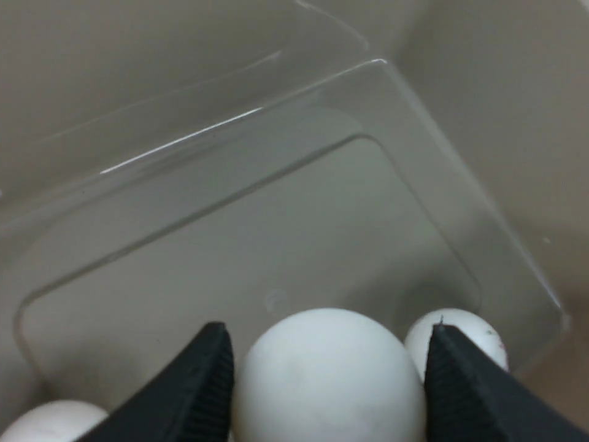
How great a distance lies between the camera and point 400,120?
0.946ft

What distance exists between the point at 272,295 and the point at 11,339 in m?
0.099

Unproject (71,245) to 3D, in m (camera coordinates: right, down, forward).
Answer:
(-0.088, 0.010, 0.224)

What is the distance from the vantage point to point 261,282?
24.0cm

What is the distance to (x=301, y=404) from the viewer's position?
0.096 metres

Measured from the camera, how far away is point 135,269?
22.7 cm

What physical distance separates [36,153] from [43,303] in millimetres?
57

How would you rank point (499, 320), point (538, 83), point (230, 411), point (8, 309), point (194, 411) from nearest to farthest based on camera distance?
point (194, 411) < point (230, 411) < point (8, 309) < point (538, 83) < point (499, 320)

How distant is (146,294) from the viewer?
224 millimetres

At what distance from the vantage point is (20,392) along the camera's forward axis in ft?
0.654

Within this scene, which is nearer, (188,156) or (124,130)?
(124,130)

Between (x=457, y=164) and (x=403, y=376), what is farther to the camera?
(x=457, y=164)

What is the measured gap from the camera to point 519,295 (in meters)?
0.275

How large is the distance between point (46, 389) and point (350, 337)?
0.144 meters

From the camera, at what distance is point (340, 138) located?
0.278 m

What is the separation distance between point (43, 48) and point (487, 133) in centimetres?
18.9

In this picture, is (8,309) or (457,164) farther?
(457,164)

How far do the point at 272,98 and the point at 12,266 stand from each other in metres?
0.131

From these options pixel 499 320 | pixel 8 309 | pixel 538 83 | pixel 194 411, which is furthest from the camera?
pixel 499 320

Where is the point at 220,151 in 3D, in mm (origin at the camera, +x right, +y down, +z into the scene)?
(-34, -31, 254)

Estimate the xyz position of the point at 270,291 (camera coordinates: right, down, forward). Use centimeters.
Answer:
(-1.0, 3.1, 23.9)

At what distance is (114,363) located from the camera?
211 millimetres

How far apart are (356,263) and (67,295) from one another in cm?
12.2
